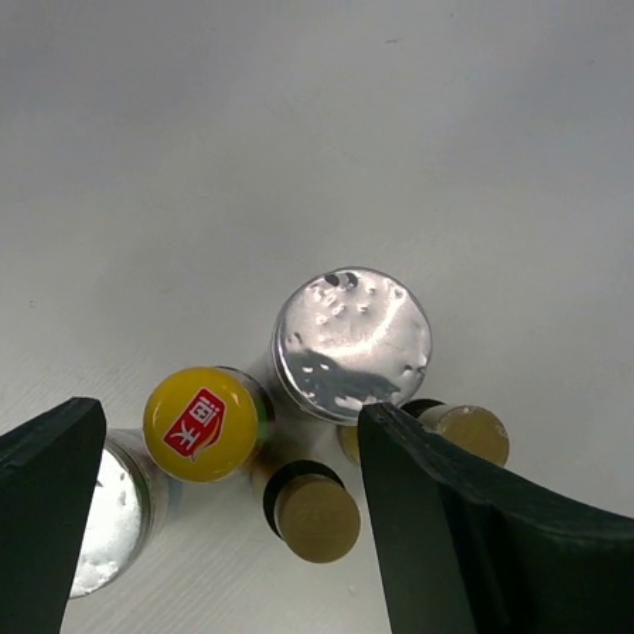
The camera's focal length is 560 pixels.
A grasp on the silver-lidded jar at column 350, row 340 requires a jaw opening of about 5.7 cm.
